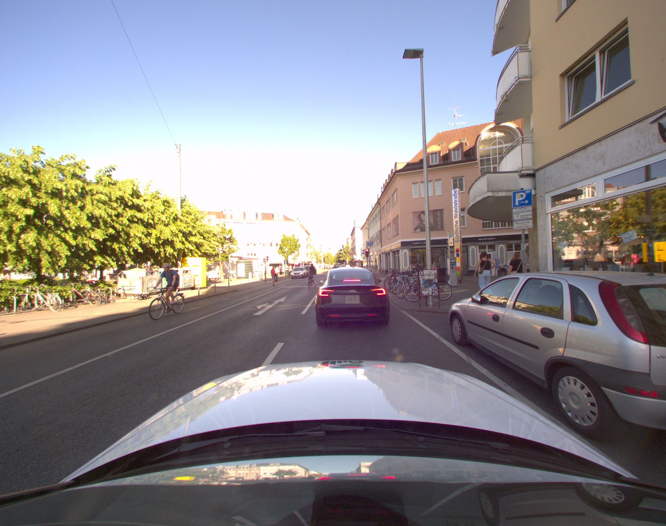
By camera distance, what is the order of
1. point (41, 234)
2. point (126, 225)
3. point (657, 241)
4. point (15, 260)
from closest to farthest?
point (657, 241) → point (15, 260) → point (41, 234) → point (126, 225)

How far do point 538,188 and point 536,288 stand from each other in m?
7.50

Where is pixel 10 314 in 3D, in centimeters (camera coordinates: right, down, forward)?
(-1207, 190, 990)

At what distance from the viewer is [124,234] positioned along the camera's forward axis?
14055 millimetres

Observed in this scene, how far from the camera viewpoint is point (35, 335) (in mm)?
6903

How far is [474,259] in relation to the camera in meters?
24.4

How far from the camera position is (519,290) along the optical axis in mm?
3150

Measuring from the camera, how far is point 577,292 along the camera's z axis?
240 cm

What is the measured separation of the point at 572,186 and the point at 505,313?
6588 mm

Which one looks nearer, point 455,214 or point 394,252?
point 455,214

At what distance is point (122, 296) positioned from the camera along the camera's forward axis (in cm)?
1485

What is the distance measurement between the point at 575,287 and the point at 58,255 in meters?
16.4

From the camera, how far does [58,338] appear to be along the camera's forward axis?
6686 millimetres

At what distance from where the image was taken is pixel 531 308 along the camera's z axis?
294 centimetres

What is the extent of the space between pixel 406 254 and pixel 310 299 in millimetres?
17604

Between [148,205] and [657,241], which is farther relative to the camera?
[148,205]

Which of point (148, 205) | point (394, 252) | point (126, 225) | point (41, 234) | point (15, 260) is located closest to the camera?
point (15, 260)

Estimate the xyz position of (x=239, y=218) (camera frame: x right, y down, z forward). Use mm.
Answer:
(-29029, -13772, 80519)

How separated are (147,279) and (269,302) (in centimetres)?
875

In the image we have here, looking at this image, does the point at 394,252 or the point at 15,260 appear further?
the point at 394,252

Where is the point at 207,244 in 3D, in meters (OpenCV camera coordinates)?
(-10.38, -1.54, 21.51)

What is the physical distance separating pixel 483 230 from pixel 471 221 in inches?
56.4

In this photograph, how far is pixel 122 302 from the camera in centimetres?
1301
